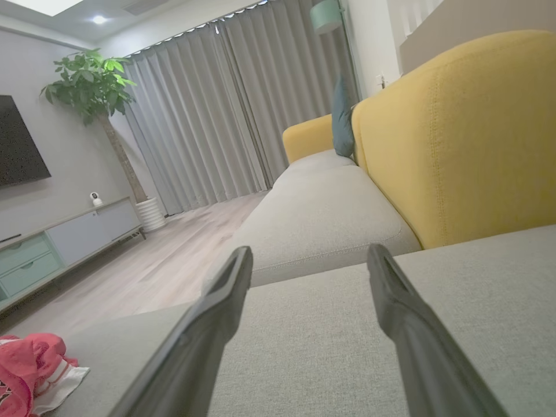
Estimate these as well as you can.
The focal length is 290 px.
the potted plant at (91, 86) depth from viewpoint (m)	3.15
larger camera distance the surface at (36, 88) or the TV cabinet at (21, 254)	surface at (36, 88)
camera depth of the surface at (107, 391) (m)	0.36
